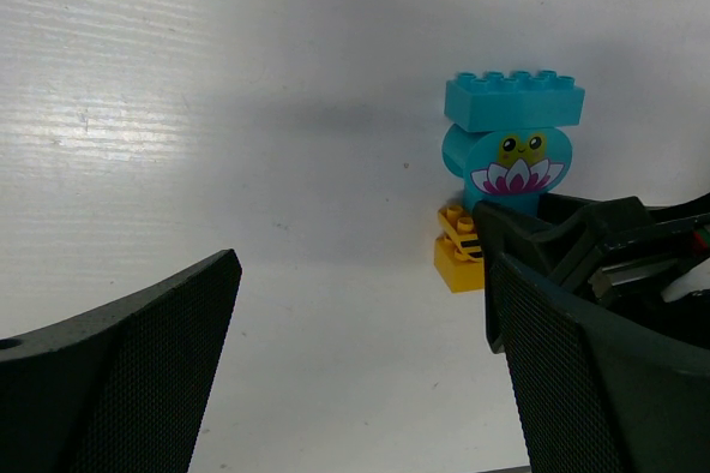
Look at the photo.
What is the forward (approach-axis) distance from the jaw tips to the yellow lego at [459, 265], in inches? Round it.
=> 2 inches
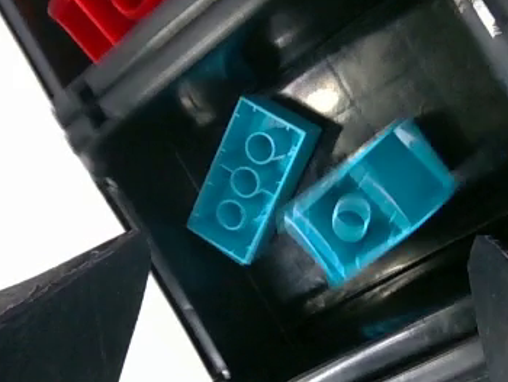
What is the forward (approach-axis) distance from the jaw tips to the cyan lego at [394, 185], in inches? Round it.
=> 2 inches
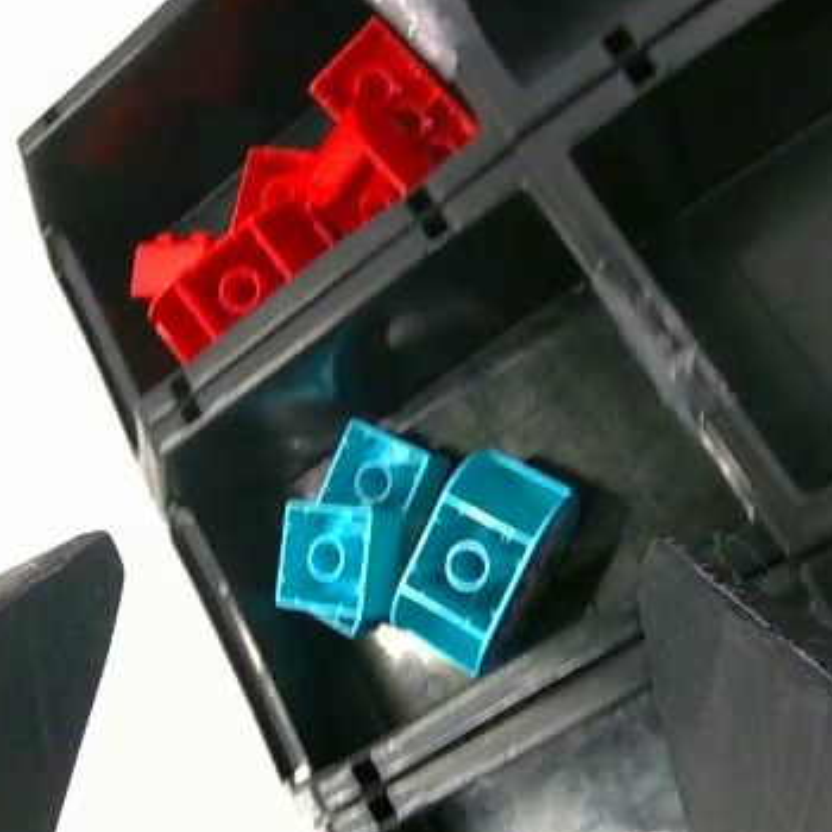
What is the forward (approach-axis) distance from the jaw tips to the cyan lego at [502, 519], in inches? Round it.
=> 3 inches
